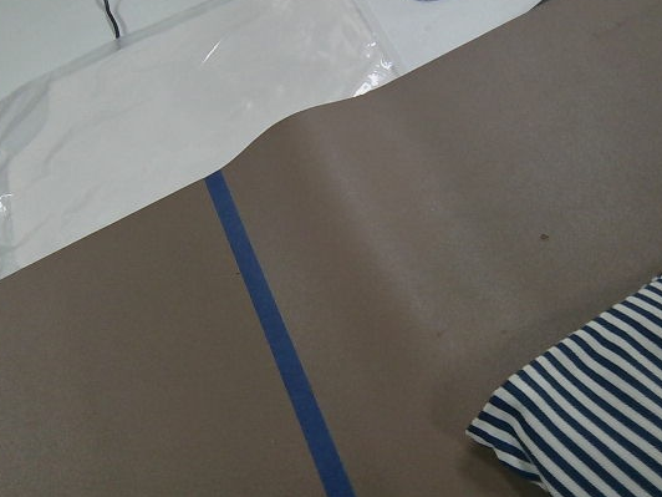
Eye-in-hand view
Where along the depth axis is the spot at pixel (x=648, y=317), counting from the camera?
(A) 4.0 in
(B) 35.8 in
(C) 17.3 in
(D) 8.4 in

D

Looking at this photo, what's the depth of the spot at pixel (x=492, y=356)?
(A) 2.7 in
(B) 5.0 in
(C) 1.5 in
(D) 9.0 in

D

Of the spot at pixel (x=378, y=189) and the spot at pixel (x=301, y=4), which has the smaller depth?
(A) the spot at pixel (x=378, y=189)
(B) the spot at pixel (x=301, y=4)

A

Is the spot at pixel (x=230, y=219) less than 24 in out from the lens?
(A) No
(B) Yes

B

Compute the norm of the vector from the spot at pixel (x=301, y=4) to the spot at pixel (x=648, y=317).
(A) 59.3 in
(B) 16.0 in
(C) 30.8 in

B

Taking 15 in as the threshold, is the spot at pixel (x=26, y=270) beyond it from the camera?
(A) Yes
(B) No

B

